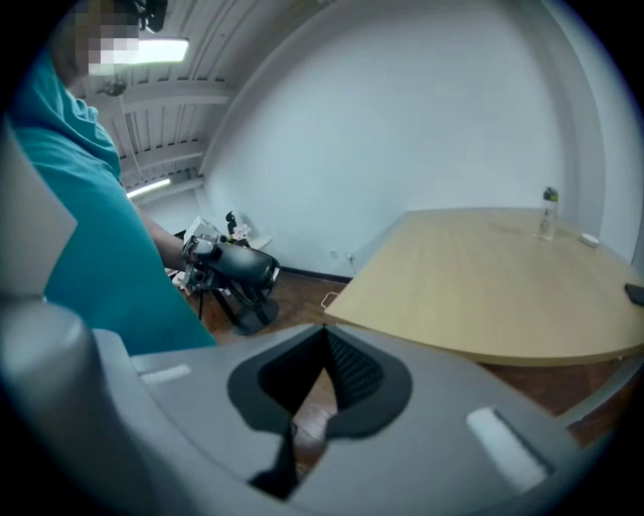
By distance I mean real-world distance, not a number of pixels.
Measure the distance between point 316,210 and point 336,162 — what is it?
473mm

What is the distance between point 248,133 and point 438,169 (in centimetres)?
200.4

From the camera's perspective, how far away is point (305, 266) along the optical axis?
1894mm

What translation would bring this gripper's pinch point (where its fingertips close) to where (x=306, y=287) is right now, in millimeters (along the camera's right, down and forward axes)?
(-186, 331, 1612)

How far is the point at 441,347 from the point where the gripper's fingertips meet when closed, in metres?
0.211

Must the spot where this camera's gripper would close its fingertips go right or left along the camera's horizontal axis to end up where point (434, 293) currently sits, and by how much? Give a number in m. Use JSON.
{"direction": "right", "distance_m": 0.235}

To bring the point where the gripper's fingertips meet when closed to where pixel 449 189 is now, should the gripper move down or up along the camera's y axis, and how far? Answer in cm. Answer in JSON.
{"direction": "up", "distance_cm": 44.3}

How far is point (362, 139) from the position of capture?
89.1 cm

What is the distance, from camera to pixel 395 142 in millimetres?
783

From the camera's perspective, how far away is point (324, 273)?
5.711 feet

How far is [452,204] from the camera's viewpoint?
749mm

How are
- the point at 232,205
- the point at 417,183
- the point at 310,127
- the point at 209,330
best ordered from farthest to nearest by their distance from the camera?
the point at 232,205 > the point at 209,330 > the point at 310,127 > the point at 417,183

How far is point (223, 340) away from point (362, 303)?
155.8 centimetres

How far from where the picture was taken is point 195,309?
1.856 m

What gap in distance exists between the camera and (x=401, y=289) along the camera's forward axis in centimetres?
31.3

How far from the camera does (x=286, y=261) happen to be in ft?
6.872

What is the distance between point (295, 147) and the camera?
48.10 inches

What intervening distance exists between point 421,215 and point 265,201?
5.608ft

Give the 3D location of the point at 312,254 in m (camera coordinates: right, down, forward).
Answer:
(-0.122, 0.002, 1.718)

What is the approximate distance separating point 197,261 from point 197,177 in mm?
4232

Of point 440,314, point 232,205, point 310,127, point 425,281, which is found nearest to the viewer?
point 440,314

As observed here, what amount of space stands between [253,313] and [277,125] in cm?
193.0

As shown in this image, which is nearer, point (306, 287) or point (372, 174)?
point (372, 174)

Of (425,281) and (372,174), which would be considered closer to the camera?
(425,281)

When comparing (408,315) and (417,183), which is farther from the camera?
(417,183)

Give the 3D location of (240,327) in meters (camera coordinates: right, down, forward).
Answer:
(-0.801, 0.709, 1.298)

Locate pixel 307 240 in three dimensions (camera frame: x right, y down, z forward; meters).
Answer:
(-0.174, -0.154, 1.664)
